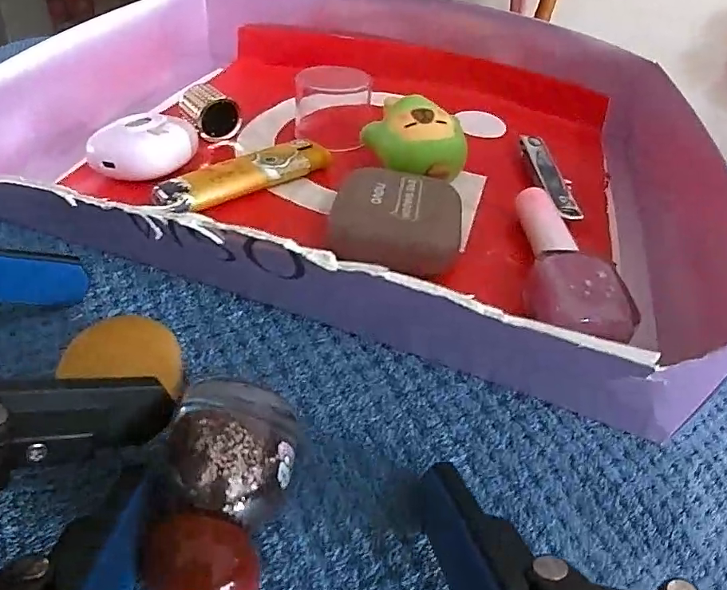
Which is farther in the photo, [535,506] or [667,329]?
[667,329]

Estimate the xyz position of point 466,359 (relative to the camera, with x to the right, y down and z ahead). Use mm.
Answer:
(30, 18, 140)

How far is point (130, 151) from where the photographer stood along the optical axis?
190 millimetres

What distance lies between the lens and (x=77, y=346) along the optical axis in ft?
0.41

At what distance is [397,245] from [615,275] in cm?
8.0

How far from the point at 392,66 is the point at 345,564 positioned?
11.34 inches

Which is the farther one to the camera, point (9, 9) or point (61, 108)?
point (9, 9)

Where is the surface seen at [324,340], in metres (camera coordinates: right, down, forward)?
(-0.012, 0.014, 0.154)

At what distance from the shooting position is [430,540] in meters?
0.10

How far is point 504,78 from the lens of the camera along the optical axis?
27.9 centimetres

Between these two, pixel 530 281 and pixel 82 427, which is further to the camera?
pixel 530 281

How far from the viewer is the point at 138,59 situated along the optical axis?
0.27m

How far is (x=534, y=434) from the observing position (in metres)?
0.14

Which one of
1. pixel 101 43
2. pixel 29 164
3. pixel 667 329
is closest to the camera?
pixel 667 329

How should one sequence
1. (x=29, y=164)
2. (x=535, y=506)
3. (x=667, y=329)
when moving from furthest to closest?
1. (x=29, y=164)
2. (x=667, y=329)
3. (x=535, y=506)

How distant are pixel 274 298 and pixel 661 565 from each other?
0.483 feet

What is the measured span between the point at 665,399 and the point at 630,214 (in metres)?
0.13

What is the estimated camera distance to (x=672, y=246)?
6.88 inches

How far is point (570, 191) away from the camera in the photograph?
22.8 cm

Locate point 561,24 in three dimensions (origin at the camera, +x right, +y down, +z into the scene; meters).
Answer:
(0.482, -0.637, 0.956)

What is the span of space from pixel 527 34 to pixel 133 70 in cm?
24.5

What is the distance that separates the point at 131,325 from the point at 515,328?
0.346 ft

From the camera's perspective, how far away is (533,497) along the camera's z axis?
121 mm
